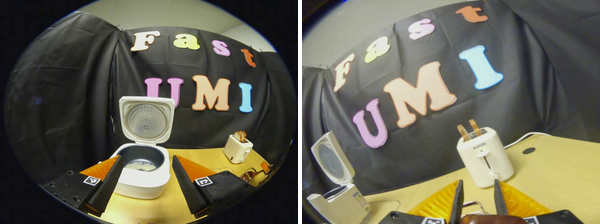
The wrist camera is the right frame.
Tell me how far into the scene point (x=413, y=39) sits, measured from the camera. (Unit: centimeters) Approximately 82 cm.
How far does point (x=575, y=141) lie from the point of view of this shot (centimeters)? Approximately 32 cm.
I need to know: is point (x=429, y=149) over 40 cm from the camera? Yes.
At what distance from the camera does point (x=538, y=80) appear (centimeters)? Approximately 63 cm.
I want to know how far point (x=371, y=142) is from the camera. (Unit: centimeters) Approximately 81 cm.
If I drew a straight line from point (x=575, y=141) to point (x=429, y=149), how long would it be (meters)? Approximately 0.71 m.
